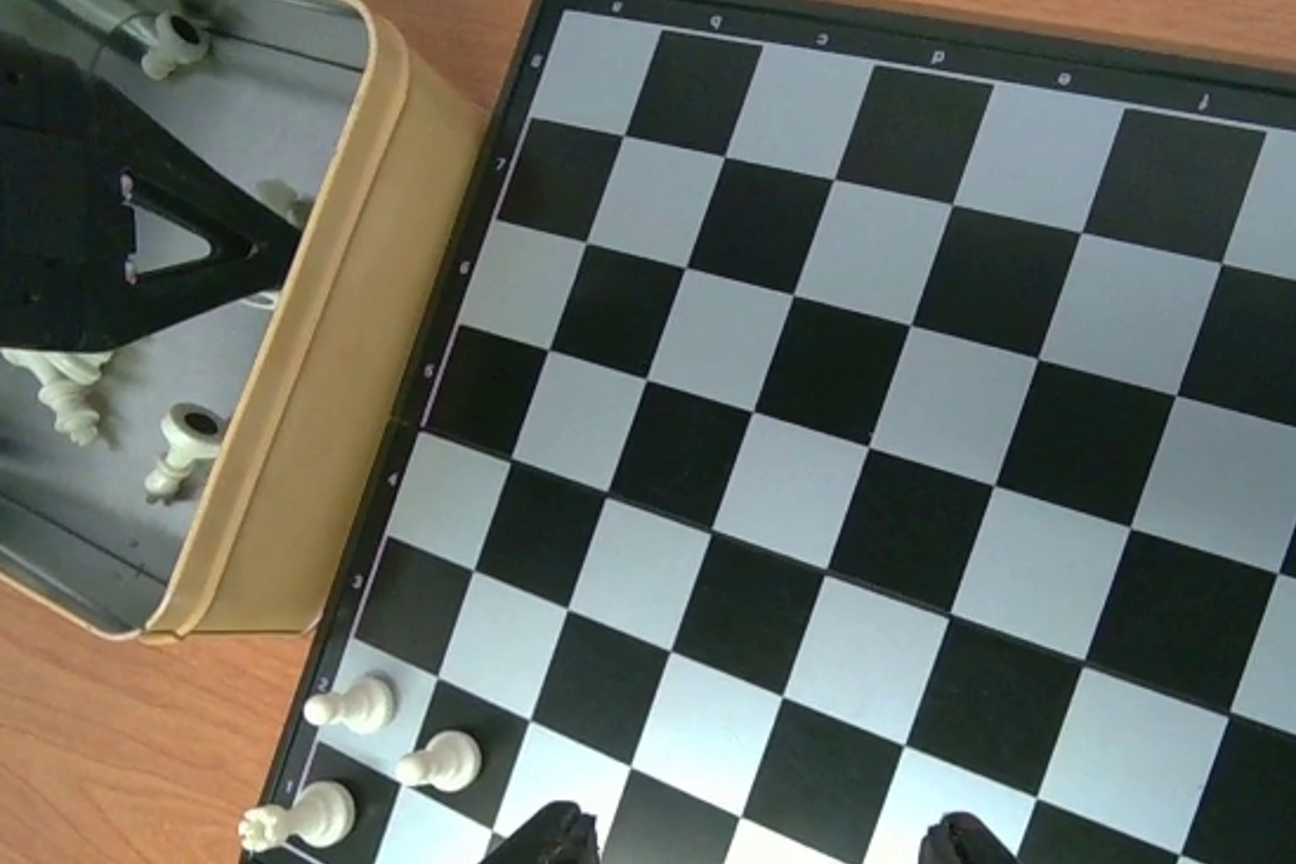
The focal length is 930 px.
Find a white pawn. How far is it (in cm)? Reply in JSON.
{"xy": [449, 761], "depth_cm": 24.3}
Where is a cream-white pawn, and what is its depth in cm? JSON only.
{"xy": [369, 702], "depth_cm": 25.5}
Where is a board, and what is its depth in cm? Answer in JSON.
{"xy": [926, 419], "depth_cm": 22.4}
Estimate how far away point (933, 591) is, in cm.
22.0
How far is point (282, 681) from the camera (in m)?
0.29
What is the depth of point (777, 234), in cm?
24.0
